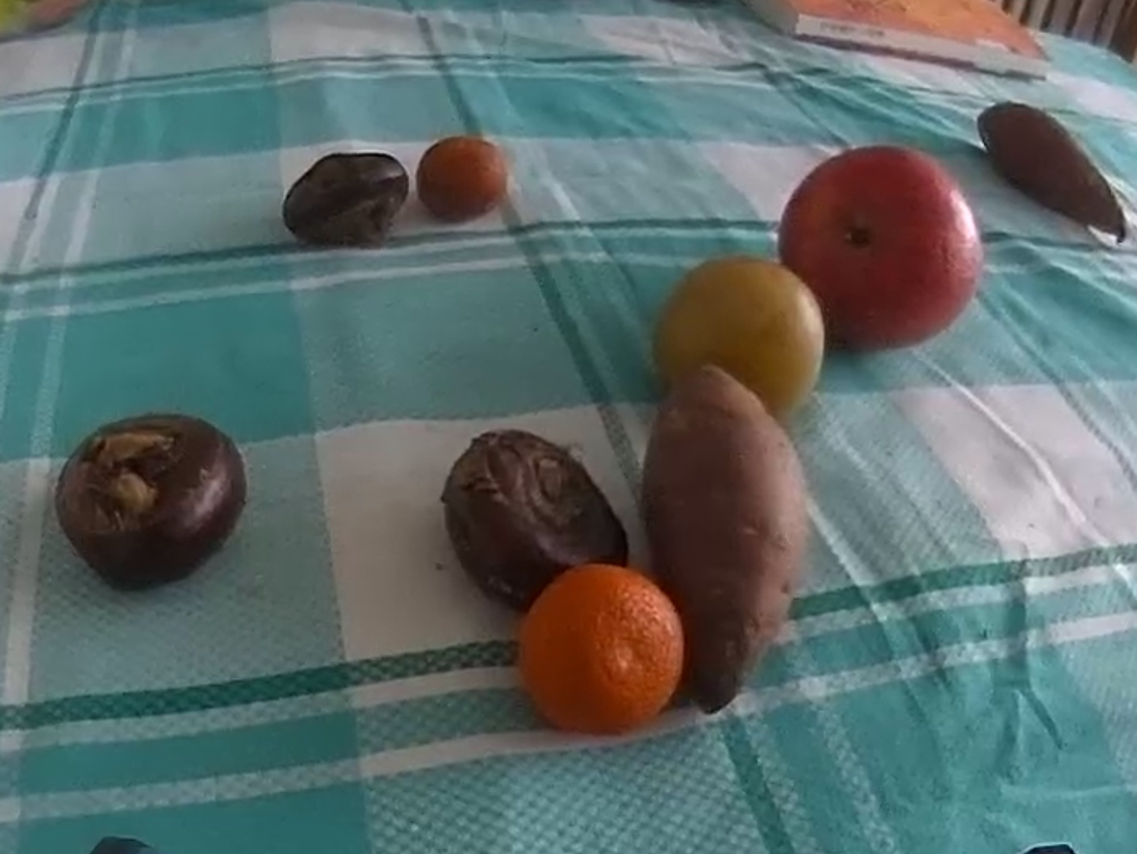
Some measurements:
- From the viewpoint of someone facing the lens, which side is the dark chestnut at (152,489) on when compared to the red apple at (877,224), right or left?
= right
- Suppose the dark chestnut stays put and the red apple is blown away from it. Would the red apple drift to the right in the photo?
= yes
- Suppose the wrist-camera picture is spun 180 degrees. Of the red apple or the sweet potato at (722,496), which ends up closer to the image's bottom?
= the red apple
